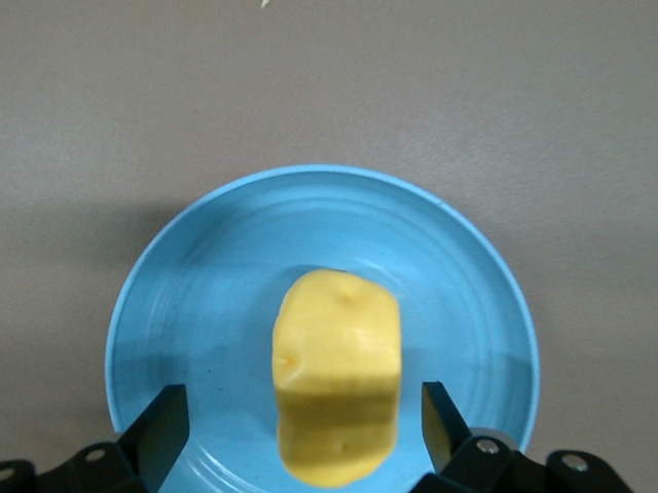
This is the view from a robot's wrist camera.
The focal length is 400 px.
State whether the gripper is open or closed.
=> Open
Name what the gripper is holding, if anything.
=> Nothing
I'm trying to figure out if the spot at pixel (x=281, y=106) or the potato at (x=334, y=381) is closer to the camera. Which?
=> potato at (x=334, y=381)
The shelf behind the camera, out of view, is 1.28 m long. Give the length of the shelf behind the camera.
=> 1.28 m
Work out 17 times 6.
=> 102
What distance separates the plate at (x=206, y=298) from the camera (inches)? Leave out the unit.
=> 8
How far away does the spot at pixel (x=372, y=432) sit from the point where this was shot (inches)? Leave out the unit.
=> 6
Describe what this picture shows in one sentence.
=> A smooth yellow, rounded oblong object sits in a round blue plate on a plain greyish-brown surface, with two black gripper fingers at the bottom of the view.
Please report the distance between the lens and the spot at pixel (x=573, y=285). Report lengths in inches. Leave out the unit.
=> 8
